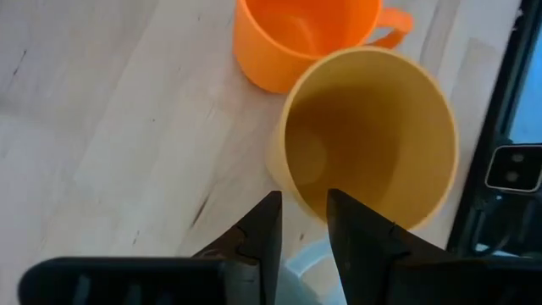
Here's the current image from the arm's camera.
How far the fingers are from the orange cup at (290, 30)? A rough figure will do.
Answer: Something like 175 mm.
